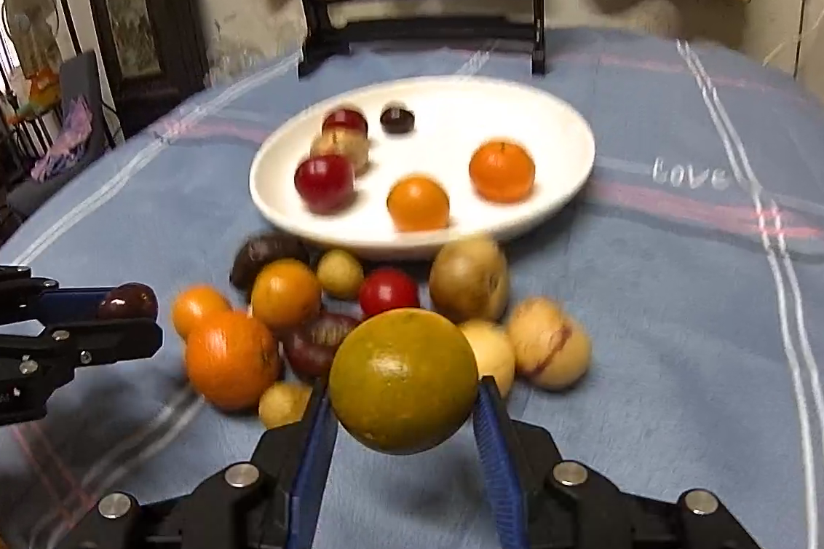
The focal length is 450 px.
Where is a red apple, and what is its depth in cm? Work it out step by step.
Position in the image: (323, 180)
Edges: (296, 187), (353, 180)
Apparent size = sqrt((353 - 296)^2 + (187 - 180)^2) = 57 px
True size: about 3.9 cm
Distance from the camera = focal length * true size / apparent size = 450 * 3.9 / 57 = 30.8 cm
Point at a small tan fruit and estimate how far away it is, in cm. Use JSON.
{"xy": [553, 348], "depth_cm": 17.6}
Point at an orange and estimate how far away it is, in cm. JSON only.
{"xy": [230, 354], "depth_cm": 18.2}
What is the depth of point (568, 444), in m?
0.168
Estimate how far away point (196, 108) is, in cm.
52.4
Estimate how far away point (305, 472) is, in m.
0.080
